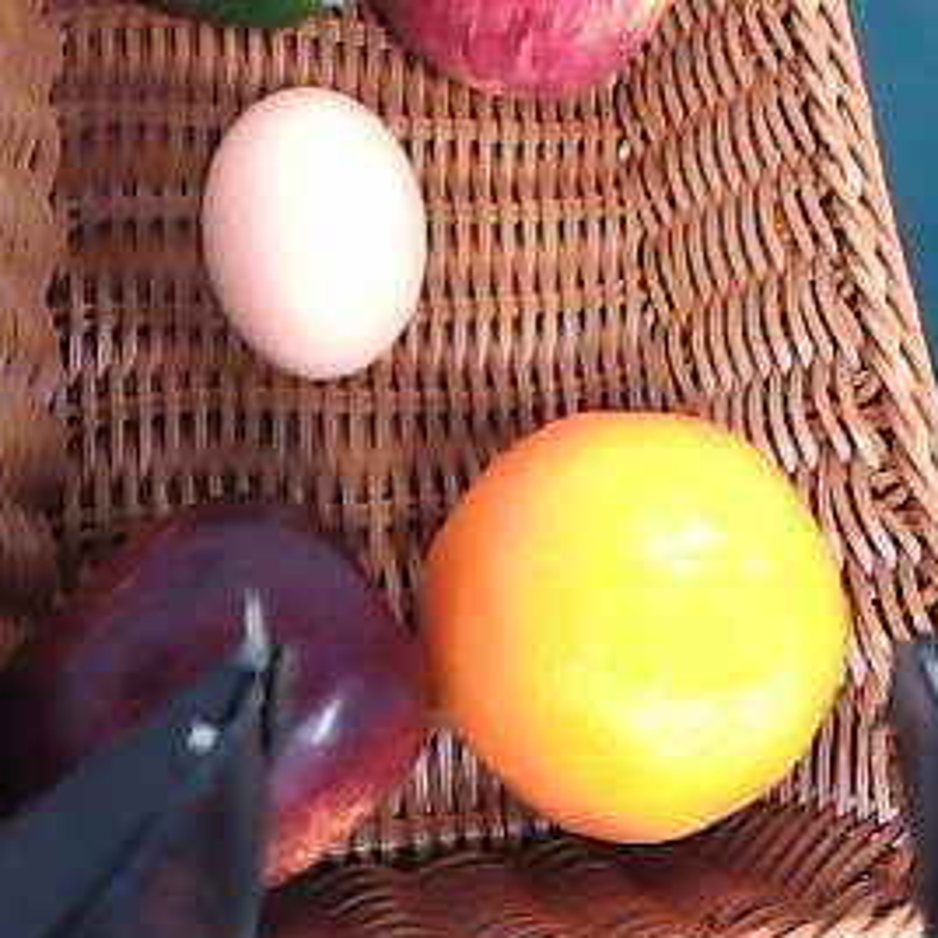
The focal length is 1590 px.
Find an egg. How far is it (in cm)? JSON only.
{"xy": [316, 218], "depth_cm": 30.1}
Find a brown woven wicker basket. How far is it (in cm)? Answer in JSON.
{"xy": [673, 239], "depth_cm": 36.2}
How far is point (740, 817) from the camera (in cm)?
31.8
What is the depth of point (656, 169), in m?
0.371
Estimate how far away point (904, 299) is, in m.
0.324
